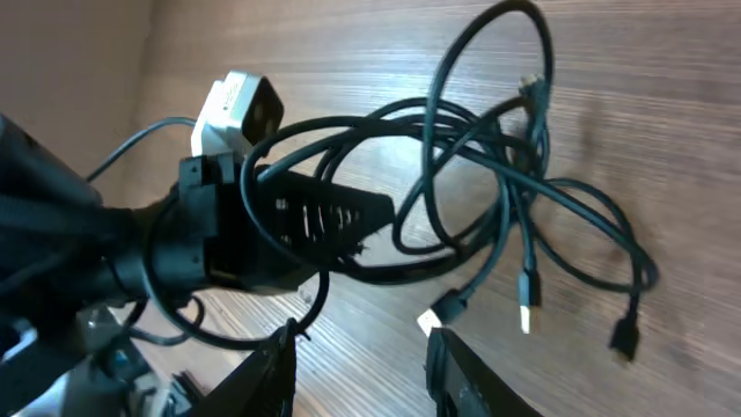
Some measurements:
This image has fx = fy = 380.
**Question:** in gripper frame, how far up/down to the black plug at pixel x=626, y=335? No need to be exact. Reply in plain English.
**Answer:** The TCP, moving up or down in gripper coordinates to center on the black plug at pixel x=626, y=335, needs to go 109 millimetres down.

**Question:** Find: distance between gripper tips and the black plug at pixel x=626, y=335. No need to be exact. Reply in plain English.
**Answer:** The separation between the fingertips and the black plug at pixel x=626, y=335 measures 237 millimetres.

